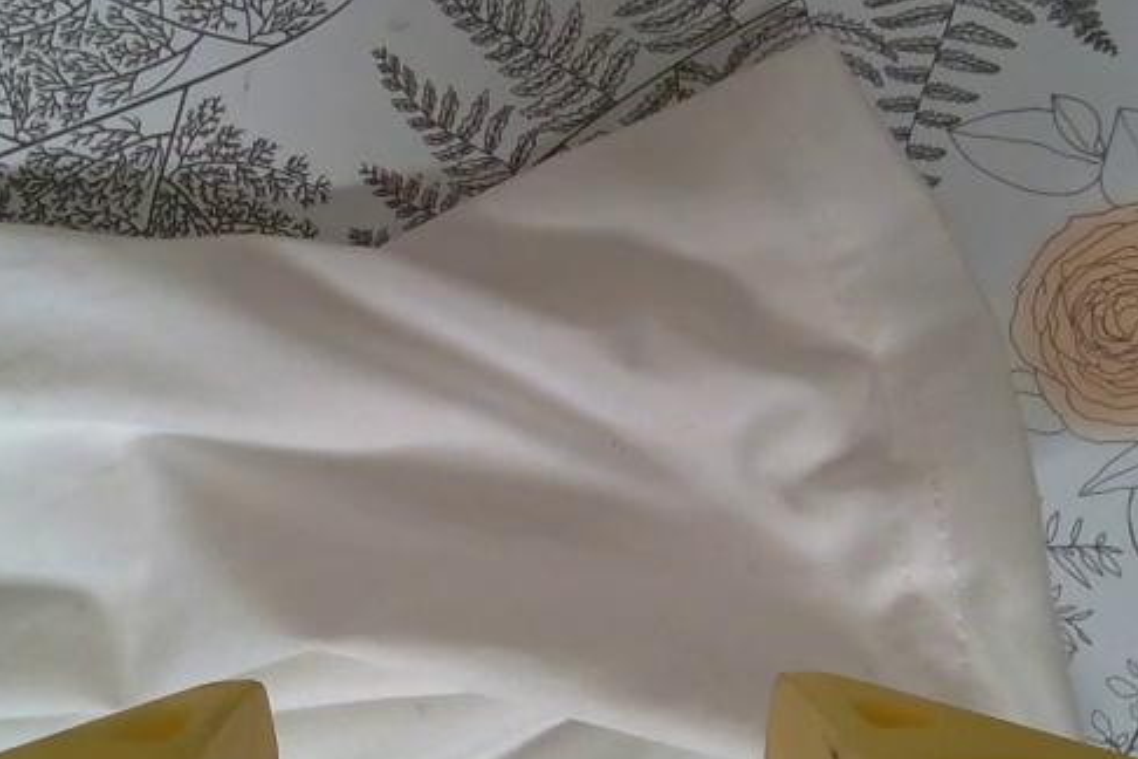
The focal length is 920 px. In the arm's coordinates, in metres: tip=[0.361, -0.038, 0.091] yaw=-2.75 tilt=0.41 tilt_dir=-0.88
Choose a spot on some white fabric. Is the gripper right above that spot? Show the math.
White fabric: pixel (516, 483)
Spot straight below the gripper: (565, 561)
Gap right in the picture ≈ -0.009 m
Gap up in the picture ≈ 0.013 m
Picture right, in the arm's axes = (cos(yaw), sin(yaw)) = (cos(-2.75), sin(-2.75)) = (-0.924, -0.382)
Picture up, in the arm's axes = (-sin(yaw), cos(yaw)) = (0.382, -0.924)
Move = gap right × picture right + gap up × picture up = -0.009 × (-0.924, -0.382) + 0.013 × (0.382, -0.924) = (0.013, -0.009) m
Target = tip + move = (0.361, -0.038) + (0.013, -0.009) = (0.374, -0.047) m
Distance to move = √(0.013² + (-0.009)²) = 0.016 m
Lined up (within 0.02 m)? 0.016 < 0.02, so yes
